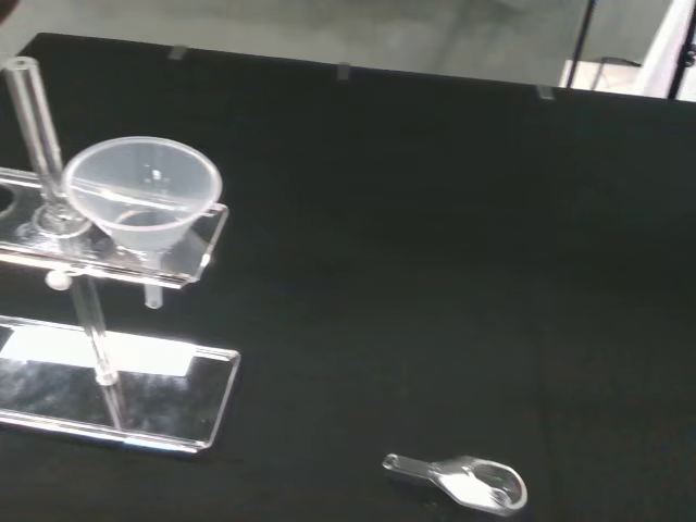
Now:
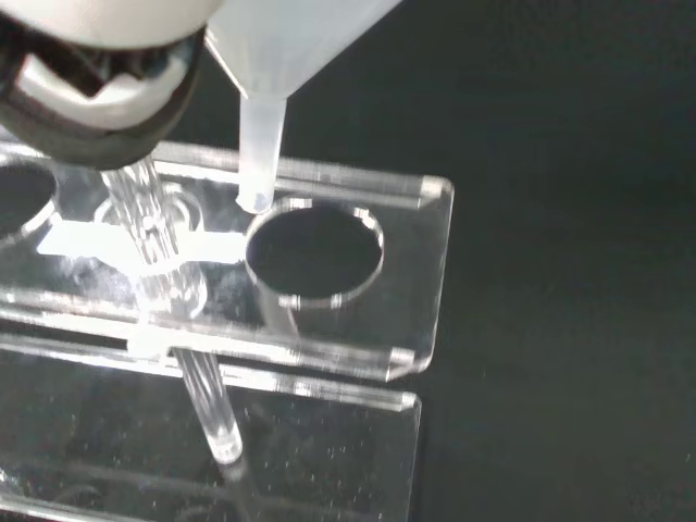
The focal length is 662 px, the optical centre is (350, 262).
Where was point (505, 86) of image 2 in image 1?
[332, 164]
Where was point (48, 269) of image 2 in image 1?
[10, 232]
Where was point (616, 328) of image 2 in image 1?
[372, 315]
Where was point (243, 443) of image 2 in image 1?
[117, 375]
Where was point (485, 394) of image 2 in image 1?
[282, 350]
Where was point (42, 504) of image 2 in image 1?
out of view
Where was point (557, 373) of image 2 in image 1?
[329, 340]
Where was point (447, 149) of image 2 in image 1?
[285, 203]
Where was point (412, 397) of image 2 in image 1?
[234, 353]
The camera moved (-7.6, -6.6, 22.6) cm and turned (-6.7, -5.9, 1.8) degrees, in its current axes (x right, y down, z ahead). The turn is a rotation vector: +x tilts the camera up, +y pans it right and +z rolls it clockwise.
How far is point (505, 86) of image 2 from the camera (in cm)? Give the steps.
In image 1: (332, 164)
Lens distortion: small
Without the rotation = (332, 164) rotated by (6.7, 5.9, -1.8) degrees = (396, 82)
Shift in x = 396 - 505 = -109 px
Pixels from centre = 396 - 350 = 46 px
Depth = (focal length * move right - pixels from centre * move ahead) / shift = (662 * (-7.6) - 46 * 22.6) / (-109) = (-5031.2 - 1039.6) / (-109) = -6070.8 / (-109) = 55.7 cm
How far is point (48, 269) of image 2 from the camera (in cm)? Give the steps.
In image 1: (10, 232)
Lens distortion: small
Without the rotation = (10, 232) rotated by (6.7, 5.9, -1.8) degrees = (87, 166)
Shift in y = 166 - 269 = -103 px
Pixels from centre = 166 - 262 = -96 px
Depth = (focal length * move down - pixels from centre * move ahead) / shift = (662 * (-6.6) - (-96) * 22.6) / (-103) = (-4369.2 - (-2169.6)) / (-103) = -2199.6 / (-103) = 21.4 cm
